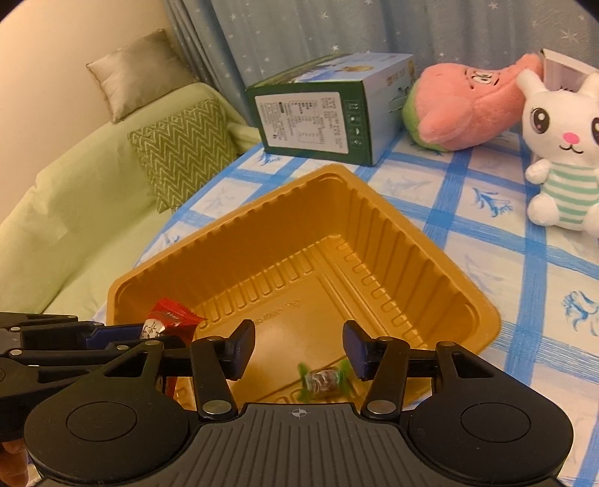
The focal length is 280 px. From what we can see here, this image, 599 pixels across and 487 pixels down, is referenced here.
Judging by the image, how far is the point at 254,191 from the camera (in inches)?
15.62

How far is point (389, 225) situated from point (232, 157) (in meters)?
1.039

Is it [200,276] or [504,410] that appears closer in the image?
[504,410]

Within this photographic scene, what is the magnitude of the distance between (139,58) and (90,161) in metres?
0.542

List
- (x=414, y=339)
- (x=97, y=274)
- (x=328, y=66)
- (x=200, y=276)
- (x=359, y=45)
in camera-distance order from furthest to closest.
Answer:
1. (x=97, y=274)
2. (x=359, y=45)
3. (x=328, y=66)
4. (x=200, y=276)
5. (x=414, y=339)

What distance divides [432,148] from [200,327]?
1.284 ft

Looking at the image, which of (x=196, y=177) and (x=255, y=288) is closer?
(x=255, y=288)

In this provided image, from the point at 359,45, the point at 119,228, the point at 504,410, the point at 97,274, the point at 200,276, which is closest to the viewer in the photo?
the point at 504,410

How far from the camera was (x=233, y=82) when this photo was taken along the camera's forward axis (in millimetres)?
1066

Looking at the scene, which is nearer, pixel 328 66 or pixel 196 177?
pixel 328 66

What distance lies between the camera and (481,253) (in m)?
0.237

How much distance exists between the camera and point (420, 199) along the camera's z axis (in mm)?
307

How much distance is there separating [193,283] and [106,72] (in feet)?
4.324

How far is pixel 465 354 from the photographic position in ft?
0.249

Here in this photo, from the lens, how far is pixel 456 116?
10.93 inches

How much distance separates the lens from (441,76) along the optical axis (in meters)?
0.295

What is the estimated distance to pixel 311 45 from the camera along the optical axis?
0.674 meters

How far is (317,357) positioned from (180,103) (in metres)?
1.202

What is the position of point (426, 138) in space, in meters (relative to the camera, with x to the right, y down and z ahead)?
(0.160, -0.150, 0.301)

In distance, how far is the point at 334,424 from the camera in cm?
5.3

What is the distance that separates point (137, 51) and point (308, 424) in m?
1.509

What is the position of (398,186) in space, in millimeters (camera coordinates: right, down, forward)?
(126, -92, 332)

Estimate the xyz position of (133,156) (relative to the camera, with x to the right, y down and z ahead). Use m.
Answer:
(-0.687, -0.426, 0.959)
